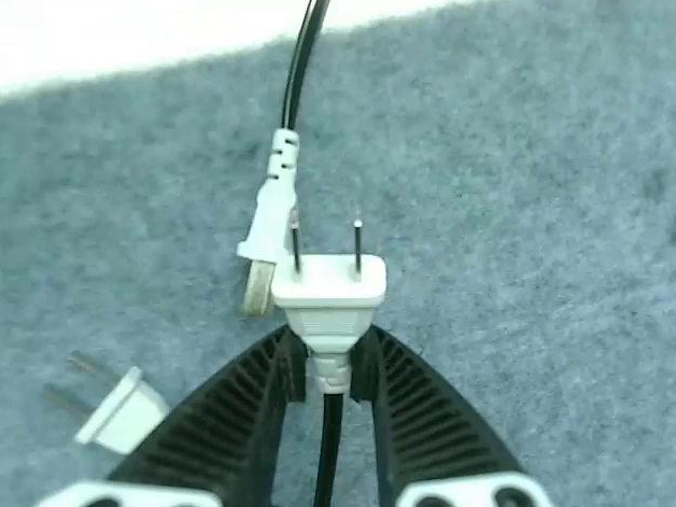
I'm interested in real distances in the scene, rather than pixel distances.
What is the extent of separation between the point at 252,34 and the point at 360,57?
1.30 inches

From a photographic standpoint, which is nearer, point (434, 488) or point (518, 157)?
point (434, 488)

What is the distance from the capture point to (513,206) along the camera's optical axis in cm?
15.9

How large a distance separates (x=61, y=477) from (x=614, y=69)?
223mm

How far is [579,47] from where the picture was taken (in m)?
0.154

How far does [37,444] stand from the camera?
15.8 centimetres

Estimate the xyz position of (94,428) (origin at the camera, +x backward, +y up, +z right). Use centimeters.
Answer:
(-15.3, -5.4, -7.6)

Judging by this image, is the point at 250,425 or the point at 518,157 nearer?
the point at 250,425

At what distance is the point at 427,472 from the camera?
0.084 m

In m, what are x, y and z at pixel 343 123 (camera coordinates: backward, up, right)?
(-0.152, 0.041, 0.002)

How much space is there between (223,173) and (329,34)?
0.053 metres

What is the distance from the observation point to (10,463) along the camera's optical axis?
15.8cm

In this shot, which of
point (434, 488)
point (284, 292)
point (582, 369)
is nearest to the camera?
point (434, 488)

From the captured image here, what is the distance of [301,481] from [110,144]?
125mm

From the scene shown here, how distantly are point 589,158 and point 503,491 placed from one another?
0.398ft

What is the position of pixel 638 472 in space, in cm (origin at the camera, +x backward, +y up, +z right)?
(-17.6, -8.0, 11.1)

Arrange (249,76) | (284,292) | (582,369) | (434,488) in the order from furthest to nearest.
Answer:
(582,369), (249,76), (284,292), (434,488)

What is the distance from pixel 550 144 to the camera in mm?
158

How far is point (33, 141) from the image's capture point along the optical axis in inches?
5.74

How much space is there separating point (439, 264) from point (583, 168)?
0.057 m

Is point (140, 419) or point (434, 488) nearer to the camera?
point (434, 488)

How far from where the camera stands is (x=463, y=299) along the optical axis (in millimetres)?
162

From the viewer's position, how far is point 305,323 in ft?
0.375
